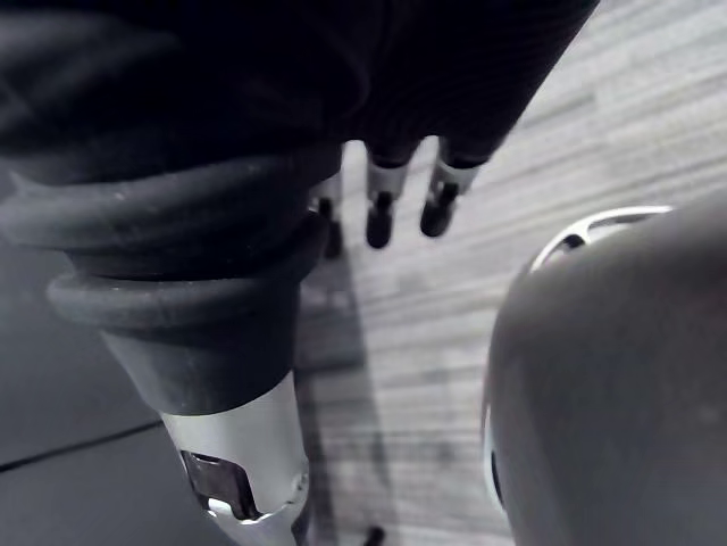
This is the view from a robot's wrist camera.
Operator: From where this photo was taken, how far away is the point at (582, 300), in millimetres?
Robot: It's about 153 millimeters away.
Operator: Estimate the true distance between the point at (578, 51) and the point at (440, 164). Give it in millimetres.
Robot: It's about 552 millimeters.
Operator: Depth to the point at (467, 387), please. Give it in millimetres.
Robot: The depth is 565 millimeters.
